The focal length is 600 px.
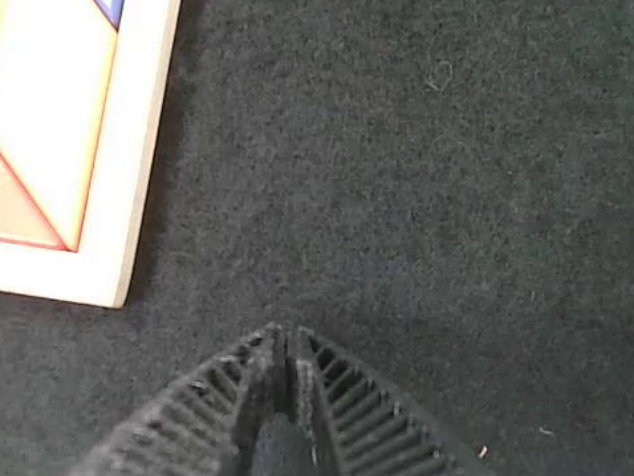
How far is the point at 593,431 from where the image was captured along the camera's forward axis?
13.3 centimetres

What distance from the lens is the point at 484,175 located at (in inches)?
5.41

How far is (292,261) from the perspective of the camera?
13.5cm

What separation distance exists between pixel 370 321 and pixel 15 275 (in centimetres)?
7.6

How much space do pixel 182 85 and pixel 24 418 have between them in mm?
80

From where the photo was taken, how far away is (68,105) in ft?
0.438

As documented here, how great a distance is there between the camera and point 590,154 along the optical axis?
0.454ft

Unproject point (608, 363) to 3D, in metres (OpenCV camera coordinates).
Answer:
(0.065, 0.028, 0.134)

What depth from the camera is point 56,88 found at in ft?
0.440

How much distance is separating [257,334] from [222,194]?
3.4 cm

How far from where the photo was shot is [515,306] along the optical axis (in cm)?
13.5

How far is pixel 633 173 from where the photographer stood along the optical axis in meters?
0.138

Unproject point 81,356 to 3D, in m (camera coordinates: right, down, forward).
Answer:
(-0.051, 0.026, 0.131)

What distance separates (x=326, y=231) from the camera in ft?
0.444

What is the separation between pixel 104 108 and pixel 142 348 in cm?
5.3

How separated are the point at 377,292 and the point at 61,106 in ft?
0.263

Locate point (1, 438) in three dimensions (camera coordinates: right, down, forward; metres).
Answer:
(-0.067, 0.043, 0.129)

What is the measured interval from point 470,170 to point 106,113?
0.082 m
